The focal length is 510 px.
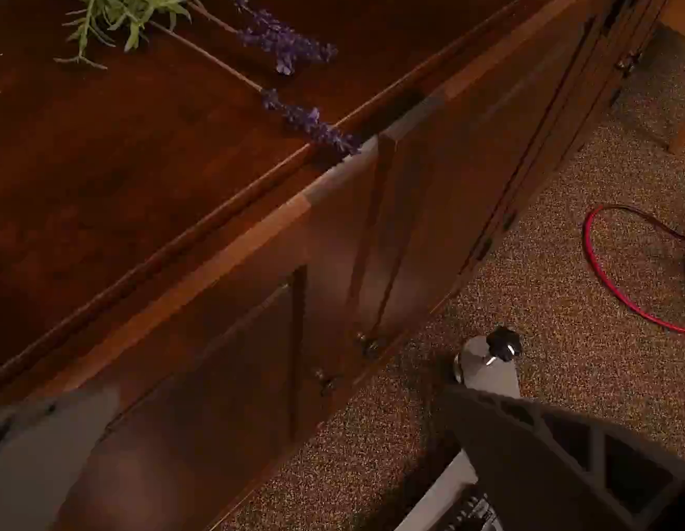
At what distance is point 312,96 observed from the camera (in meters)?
0.281

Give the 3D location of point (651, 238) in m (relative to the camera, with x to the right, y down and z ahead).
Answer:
(0.757, -0.064, 1.236)

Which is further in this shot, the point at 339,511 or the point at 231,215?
the point at 339,511

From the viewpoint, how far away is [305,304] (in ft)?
1.157

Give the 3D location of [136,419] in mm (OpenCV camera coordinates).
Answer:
(-111, 85, 261)

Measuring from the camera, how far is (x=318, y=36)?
12.25 inches

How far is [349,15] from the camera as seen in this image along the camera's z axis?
0.325 m

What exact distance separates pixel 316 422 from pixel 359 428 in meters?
0.214

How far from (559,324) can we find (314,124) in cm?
97.5

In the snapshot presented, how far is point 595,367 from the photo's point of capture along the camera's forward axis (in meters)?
1.048

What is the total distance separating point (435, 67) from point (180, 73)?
0.513ft

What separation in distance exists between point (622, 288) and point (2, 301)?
48.52 inches

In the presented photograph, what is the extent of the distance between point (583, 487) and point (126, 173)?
233 millimetres

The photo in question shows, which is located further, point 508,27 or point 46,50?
point 508,27

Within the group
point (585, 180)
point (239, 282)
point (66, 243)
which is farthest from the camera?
point (585, 180)

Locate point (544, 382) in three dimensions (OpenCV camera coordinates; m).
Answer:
(0.404, 0.233, 1.022)

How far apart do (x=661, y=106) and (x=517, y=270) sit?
83.1 centimetres

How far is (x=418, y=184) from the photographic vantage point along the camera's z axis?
0.380m

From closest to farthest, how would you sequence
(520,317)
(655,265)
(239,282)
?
1. (239,282)
2. (520,317)
3. (655,265)

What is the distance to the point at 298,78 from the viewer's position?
11.36 inches

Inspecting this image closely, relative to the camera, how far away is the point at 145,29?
301mm

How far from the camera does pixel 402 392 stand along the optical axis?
0.984 metres

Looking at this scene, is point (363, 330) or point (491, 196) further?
point (491, 196)
